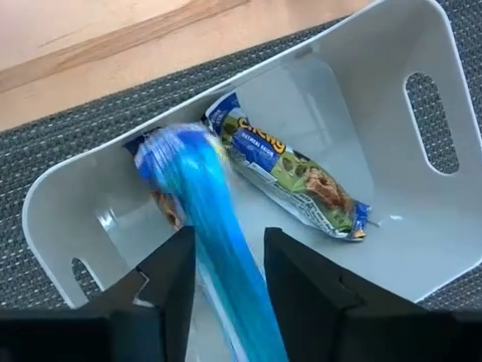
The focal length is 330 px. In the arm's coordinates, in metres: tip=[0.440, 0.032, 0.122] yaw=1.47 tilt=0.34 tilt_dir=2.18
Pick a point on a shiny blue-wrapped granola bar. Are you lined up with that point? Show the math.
Shiny blue-wrapped granola bar: pixel (206, 213)
Spot straight below the gripper: (211, 224)
Error right in the image ≈ -0.001 m
Error up in the image ≈ 0.004 m
Image right, in the arm's axes = (cos(yaw), sin(yaw)) = (cos(1.47), sin(1.47)) = (0.101, 0.995)
Image up, in the arm's axes = (-sin(yaw), cos(yaw)) = (-0.995, 0.101)
Move = error right * image right + error up * image up = -0.001 * (0.101, 0.995) + 0.004 * (-0.995, 0.101) = (-0.004, -0.001) m
Goal = tip + move = (0.440, 0.032) + (-0.004, -0.001) = (0.436, 0.031) m
Distance to move = sqrt((-0.004)^2 + (-0.001)^2) = 0.004 m
Lined up (within 0.02 m)? 0.004 < 0.02, so yes
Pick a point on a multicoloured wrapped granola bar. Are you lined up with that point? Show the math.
Multicoloured wrapped granola bar: pixel (290, 177)
Spot straight below the gripper: (211, 224)
Error right in the image ≈ 0.064 m
Error up in the image ≈ 0.013 m
Image right, in the arm's axes = (cos(yaw), sin(yaw)) = (cos(1.47), sin(1.47)) = (0.101, 0.995)
Image up, in the arm's axes = (-sin(yaw), cos(yaw)) = (-0.995, 0.101)
Move = error right * image right + error up * image up = 0.064 * (0.101, 0.995) + 0.013 * (-0.995, 0.101) = (-0.006, 0.065) m
Goal = tip + move = (0.440, 0.032) + (-0.006, 0.065) = (0.434, 0.097) m
Distance to move = sqrt((-0.006)^2 + 0.065^2) = 0.065 m
Lined up (within 0.02 m)? 0.065 >= 0.02, so no
